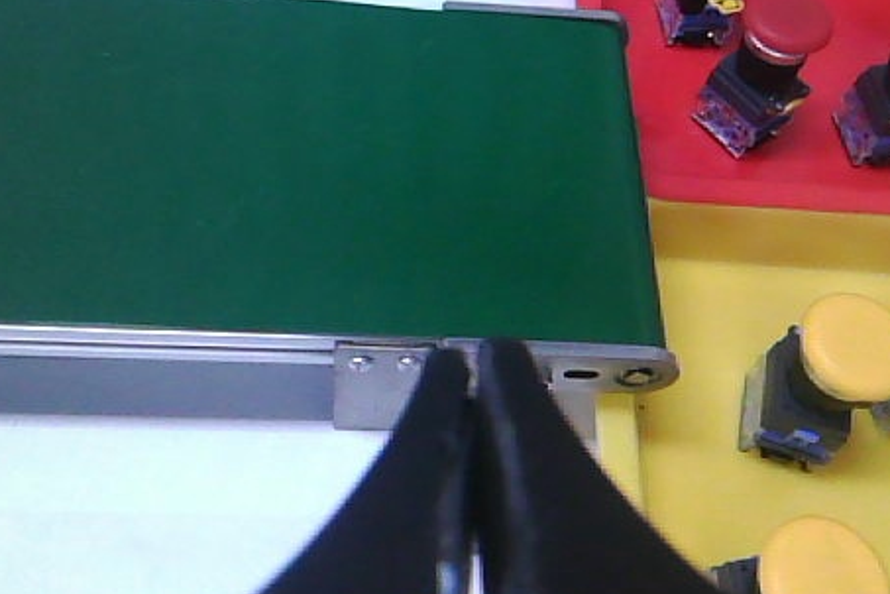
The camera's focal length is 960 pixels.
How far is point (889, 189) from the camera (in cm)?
45.3
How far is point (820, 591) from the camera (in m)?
0.270
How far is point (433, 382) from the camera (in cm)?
10.1
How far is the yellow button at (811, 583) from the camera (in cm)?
27.3
